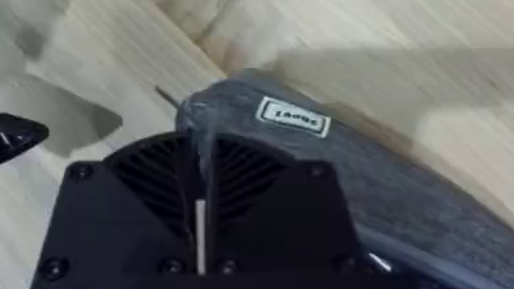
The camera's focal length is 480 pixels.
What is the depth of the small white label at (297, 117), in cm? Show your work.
Actual span ≈ 3.7 cm
Edge pixels: (259, 107), (328, 126)
Span in pixels = √((328 − 259)² + (126 − 107)²) = 72 px
Depth = focal length × actual span / span in pixels = 480 × 3.7 / 72 = 24.7 cm
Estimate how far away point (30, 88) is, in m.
0.342
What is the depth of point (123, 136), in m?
0.326
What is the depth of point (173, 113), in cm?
31.7
